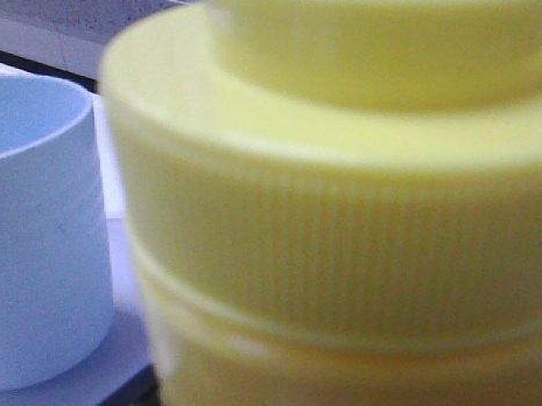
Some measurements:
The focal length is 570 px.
Prompt: If the camera pans left, will the cup drift toward the middle of the frame?
Response: yes

Prompt: Turning the picture a quarter turn clockwise, is the bottle seen at (x=384, y=173) then above or below the cup?
Response: below

Prompt: After mirroring the image left-to-right, which would appear higher, the bottle seen at (x=384, y=173) or the cup?
Response: the bottle

Prompt: Which has less clearance from the photo's top edge, the cup or the bottle seen at (x=384, y=173)?
Response: the bottle

Prompt: Suppose both were swapped for identical balls at the same spots. Which ball would appear larger, the bottle seen at (x=384, y=173) or the cup?
Response: the bottle

